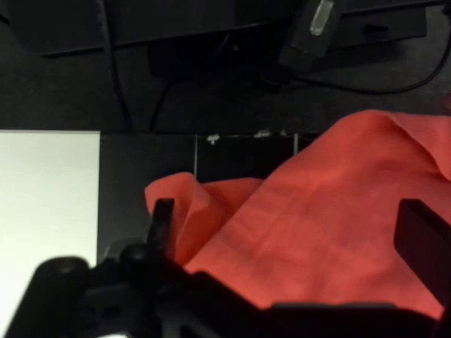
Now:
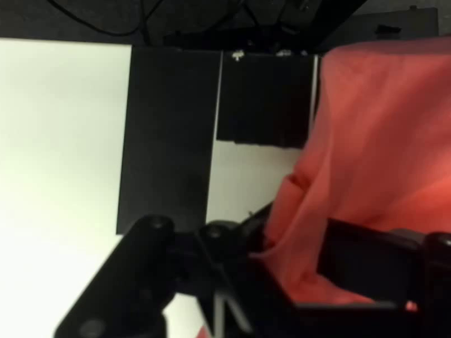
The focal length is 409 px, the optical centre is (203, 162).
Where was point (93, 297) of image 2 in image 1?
on the gripper
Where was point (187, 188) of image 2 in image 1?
hidden
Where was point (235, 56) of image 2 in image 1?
[210, 139]
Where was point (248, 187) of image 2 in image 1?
hidden
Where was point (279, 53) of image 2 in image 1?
[256, 135]
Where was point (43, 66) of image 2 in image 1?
[9, 155]
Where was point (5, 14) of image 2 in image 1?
out of view
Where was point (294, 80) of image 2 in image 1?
[274, 161]
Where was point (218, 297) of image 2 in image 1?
on the gripper
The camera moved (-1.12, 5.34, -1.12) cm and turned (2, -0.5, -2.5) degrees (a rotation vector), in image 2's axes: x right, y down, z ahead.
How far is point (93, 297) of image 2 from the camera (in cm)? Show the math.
In image 1: it moves with the camera, so can't triangulate
Depth by eye ~ 9.5 cm
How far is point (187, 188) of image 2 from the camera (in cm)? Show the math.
In image 1: hidden, so can't triangulate
Depth by eye ~ 23.0 cm
